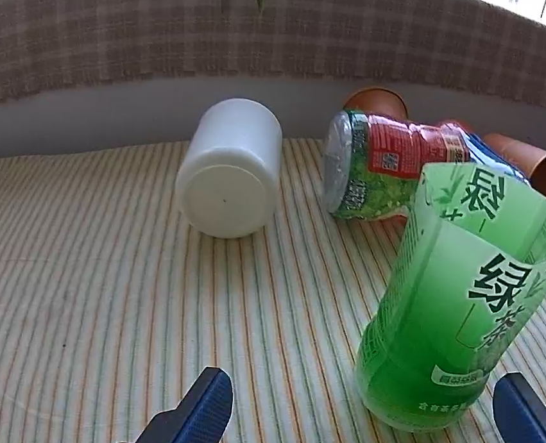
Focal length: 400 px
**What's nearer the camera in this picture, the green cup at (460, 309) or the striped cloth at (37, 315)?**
The green cup is nearer.

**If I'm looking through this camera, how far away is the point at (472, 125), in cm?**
That's 49.2 cm.

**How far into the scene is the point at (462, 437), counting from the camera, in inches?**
I'd say 6.3 in.

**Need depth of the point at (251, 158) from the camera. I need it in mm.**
Estimated at 248 mm.

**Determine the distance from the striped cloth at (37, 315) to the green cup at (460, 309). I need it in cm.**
It's about 23.7 cm.

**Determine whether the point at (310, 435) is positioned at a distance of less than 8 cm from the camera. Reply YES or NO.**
NO.

